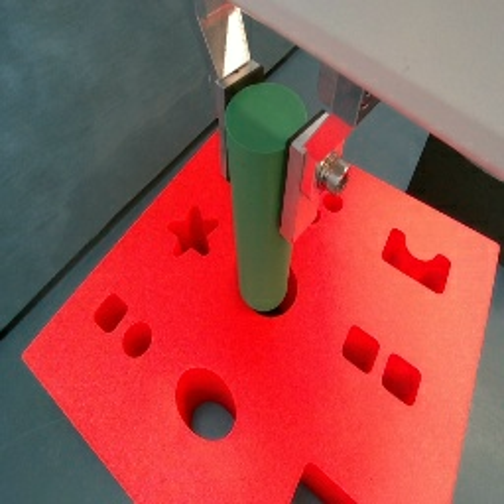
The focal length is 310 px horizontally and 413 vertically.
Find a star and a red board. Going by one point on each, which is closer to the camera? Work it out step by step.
Star: at (193, 233), depth ≈ 24.8 cm
Red board: at (361, 390), depth ≈ 17.2 cm
Depths: 17.2 < 24.8
Closer to the camera: red board
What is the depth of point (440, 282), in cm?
21.2
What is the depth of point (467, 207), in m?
0.26
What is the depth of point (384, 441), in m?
0.16
